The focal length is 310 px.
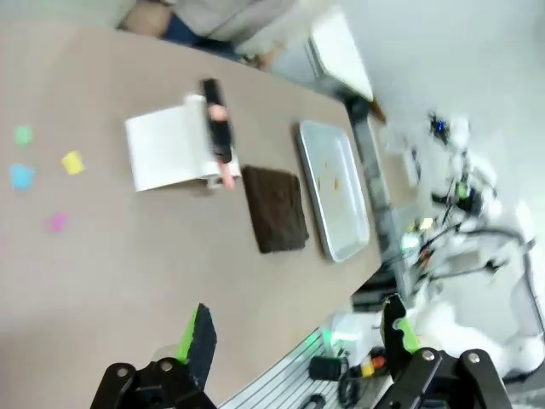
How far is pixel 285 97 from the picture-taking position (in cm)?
74.7

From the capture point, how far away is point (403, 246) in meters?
1.95

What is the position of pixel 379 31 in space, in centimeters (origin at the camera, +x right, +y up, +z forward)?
(103.7, 172.6, 253.3)

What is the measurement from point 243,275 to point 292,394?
471mm

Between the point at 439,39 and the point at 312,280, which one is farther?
the point at 439,39

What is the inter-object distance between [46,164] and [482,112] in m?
3.65

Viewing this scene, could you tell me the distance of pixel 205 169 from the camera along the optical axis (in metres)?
0.37

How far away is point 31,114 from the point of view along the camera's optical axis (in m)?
0.27

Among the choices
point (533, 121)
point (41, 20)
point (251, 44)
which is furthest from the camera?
point (533, 121)

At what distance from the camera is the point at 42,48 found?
0.926 feet

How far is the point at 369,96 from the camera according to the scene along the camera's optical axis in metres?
1.47

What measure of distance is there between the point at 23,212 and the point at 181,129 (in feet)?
0.74

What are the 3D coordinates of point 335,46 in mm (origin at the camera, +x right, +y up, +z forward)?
(285, 729, 1237)

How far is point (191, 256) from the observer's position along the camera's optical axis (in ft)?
1.42

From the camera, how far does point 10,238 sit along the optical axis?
238mm

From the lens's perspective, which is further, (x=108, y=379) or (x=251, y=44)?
(x=251, y=44)

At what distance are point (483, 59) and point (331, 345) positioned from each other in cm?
339.6

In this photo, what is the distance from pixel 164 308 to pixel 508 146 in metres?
3.55

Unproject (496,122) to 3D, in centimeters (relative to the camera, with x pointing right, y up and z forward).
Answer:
(241.0, 93.6, 262.6)

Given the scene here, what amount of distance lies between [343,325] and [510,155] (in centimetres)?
298.0

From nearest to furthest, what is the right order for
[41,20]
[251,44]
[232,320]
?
[41,20]
[232,320]
[251,44]

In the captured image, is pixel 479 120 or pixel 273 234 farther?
pixel 479 120

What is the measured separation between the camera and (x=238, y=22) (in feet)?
1.88
